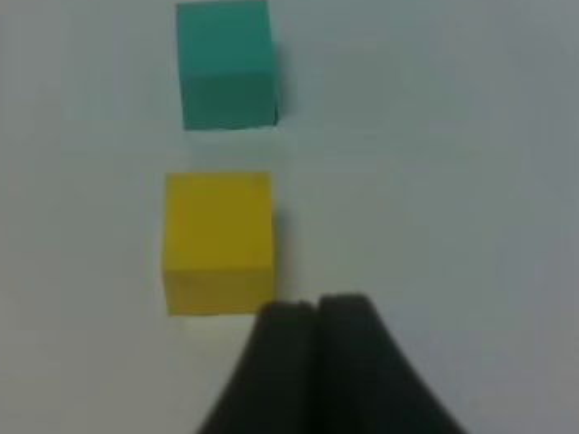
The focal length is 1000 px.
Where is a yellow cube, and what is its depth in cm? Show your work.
Position in the image: (217, 249)
Edge pixels: (218, 173), (218, 313)
Size in pixels = 313 - 173 = 140 px
Physical size ≈ 5.3 cm
Depth = focal length * physical size / size in pixels = 1000 * 5.3 / 140 = 37.9 cm
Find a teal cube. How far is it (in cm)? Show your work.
Position in the image: (226, 51)
Edge pixels: (224, 2), (230, 129)
Size in pixels = sqrt((230 - 224)^2 + (129 - 2)^2) = 127 px
Physical size ≈ 5.5 cm
Depth = focal length * physical size / size in pixels = 1000 * 5.5 / 127 = 43.3 cm
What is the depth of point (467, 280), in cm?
40.0
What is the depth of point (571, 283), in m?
0.400
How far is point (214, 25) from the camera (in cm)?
42.7
